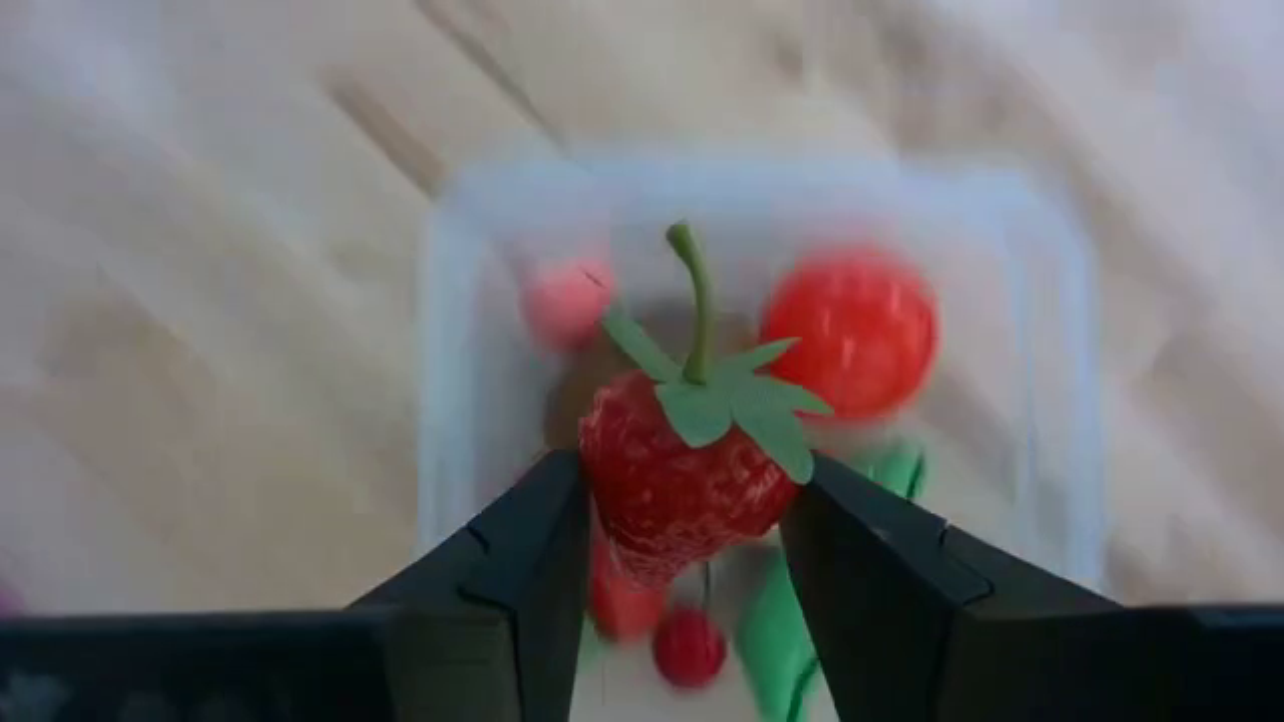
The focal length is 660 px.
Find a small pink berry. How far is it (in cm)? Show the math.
Position in the image: (566, 301)
Edge pixels: (567, 263), (567, 349)
Size in the image = 349 - 263 = 86 px
Physical size ≈ 2.9 cm
Depth = focal length * physical size / size in the image = 660 * 2.9 / 86 = 22.3 cm
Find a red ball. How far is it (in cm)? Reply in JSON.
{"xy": [849, 333], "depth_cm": 19.2}
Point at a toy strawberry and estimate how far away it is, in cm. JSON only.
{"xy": [679, 466], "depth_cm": 8.8}
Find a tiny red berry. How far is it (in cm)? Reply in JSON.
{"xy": [689, 646], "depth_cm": 21.5}
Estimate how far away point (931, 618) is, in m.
0.06
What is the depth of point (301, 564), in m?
0.21
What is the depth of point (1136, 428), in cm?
24.8
